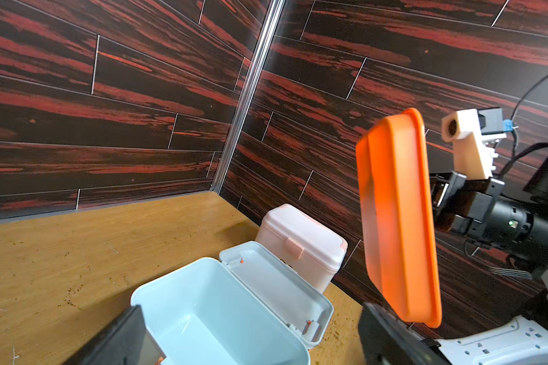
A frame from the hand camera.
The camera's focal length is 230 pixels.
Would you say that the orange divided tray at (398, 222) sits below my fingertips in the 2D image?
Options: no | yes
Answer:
no
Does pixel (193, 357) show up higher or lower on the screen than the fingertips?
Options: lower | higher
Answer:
lower
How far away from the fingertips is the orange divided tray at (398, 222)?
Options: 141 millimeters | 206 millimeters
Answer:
206 millimeters
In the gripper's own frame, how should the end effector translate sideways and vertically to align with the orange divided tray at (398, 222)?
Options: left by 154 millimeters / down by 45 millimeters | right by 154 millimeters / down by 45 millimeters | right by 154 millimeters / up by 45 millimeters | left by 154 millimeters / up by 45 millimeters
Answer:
right by 154 millimeters / down by 45 millimeters
